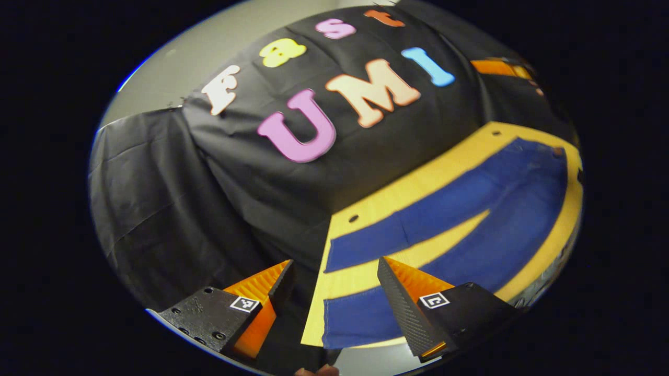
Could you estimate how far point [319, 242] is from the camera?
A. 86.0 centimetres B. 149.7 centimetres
A.

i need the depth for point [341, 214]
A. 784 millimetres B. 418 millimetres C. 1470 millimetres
A.

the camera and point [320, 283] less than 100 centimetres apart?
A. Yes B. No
A.

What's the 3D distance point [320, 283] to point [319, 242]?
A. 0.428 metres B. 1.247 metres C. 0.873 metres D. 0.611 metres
A.

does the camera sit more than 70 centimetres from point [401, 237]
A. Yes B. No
B.

